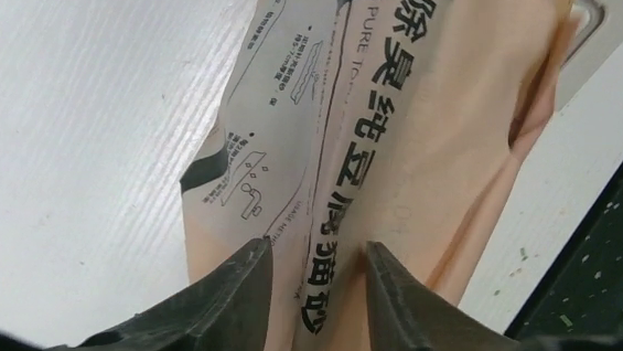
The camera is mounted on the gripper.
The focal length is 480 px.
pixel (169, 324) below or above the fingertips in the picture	below
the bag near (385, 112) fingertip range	2 in
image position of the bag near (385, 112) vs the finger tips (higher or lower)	higher
